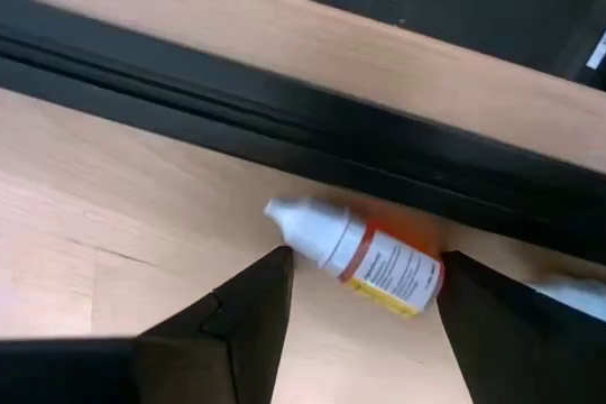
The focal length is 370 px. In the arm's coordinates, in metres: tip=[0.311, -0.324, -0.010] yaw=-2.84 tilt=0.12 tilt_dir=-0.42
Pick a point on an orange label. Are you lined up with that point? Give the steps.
Orange label: pixel (361, 260)
Where the gripper would land: (367, 262)
Error right in the picture: about -0.001 m
Error up in the picture: about 0.009 m
Picture right, in the arm's axes = (cos(yaw), sin(yaw)) = (cos(-2.84), sin(-2.84)) = (-0.955, -0.297)
Picture up, in the arm's axes = (-sin(yaw), cos(yaw)) = (0.297, -0.955)
Move = error right * picture right + error up * picture up = -0.001 * (-0.955, -0.297) + 0.009 * (0.297, -0.955) = (0.004, -0.008) m
Goal = tip + move = (0.311, -0.324) + (0.004, -0.008) = (0.315, -0.332) m
Distance to move = sqrt(0.004^2 + (-0.008)^2) = 0.009 m
Lined up (within 0.02 m)? 0.009 < 0.02, so yes
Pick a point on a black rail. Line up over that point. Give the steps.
Black rail: pixel (311, 124)
Where the gripper would land: (367, 262)
Error right in the picture: about -0.014 m
Error up in the picture: about 0.041 m
Picture right, in the arm's axes = (cos(yaw), sin(yaw)) = (cos(-2.84), sin(-2.84)) = (-0.955, -0.297)
Picture up, in the arm's axes = (-sin(yaw), cos(yaw)) = (0.297, -0.955)
Move = error right * picture right + error up * picture up = -0.014 * (-0.955, -0.297) + 0.041 * (0.297, -0.955) = (0.026, -0.035) m
Goal = tip + move = (0.311, -0.324) + (0.026, -0.035) = (0.337, -0.359) m
Distance to move = sqrt(0.026^2 + (-0.035)^2) = 0.044 m
Lined up already (within 0.02 m)? 0.044 >= 0.02, so no
